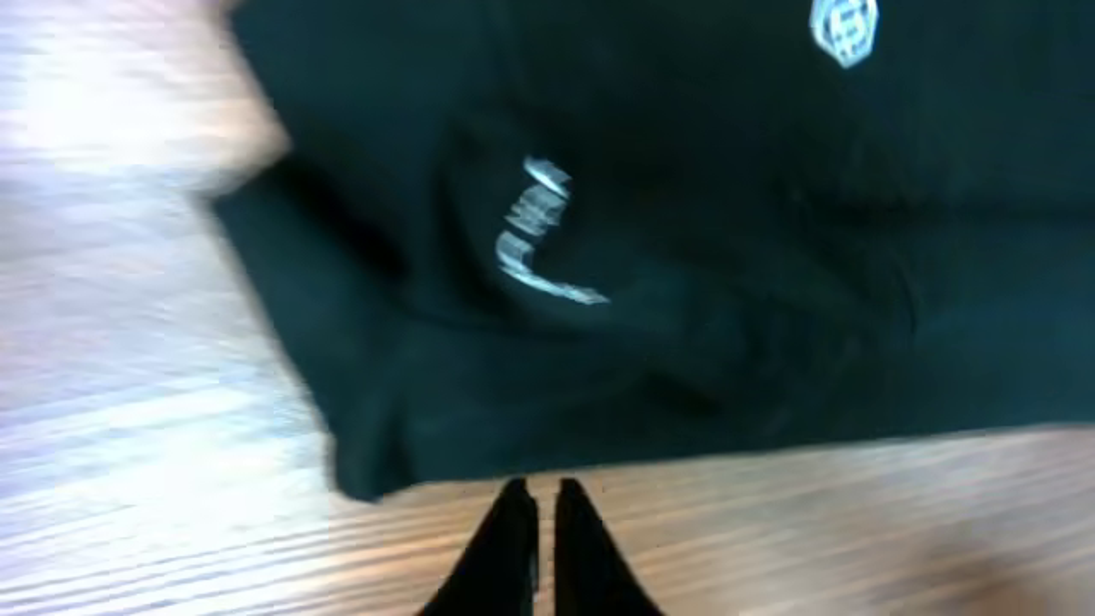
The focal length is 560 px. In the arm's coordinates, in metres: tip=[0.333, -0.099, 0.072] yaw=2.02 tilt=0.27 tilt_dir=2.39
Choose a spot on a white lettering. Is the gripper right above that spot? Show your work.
White lettering: at (539, 231)
Going straight down, the gripper lands at: (480, 329)
Gap right in the image ≈ 0.019 m
Gap up in the image ≈ 0.030 m
Image right, in the arm's axes = (cos(yaw), sin(yaw)) = (cos(2.02), sin(2.02)) = (-0.434, 0.901)
Image up, in the arm's axes = (-sin(yaw), cos(yaw)) = (-0.901, -0.434)
Move = gap right × image right + gap up × image up = 0.019 × (-0.434, 0.901) + 0.030 × (-0.901, -0.434) = (-0.035, 0.004) m
New position = tip + move = (0.333, -0.099) + (-0.035, 0.004) = (0.298, -0.095) m
Length of the move = √((-0.035)² + 0.004²) = 0.035 m
Lined up (within 0.02 m)? 0.035 ≥ 0.02, so no
